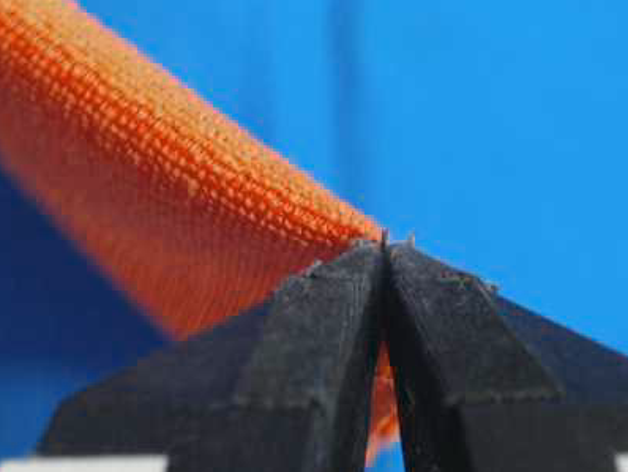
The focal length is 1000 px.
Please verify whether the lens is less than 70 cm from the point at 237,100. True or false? True.
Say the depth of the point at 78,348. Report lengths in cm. 29.0 cm.
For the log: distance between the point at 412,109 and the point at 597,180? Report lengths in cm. 6.5 cm.
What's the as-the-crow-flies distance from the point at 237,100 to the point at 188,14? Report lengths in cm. 3.2 cm.
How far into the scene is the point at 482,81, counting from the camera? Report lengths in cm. 33.7 cm.
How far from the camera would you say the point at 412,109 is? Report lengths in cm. 33.1 cm.
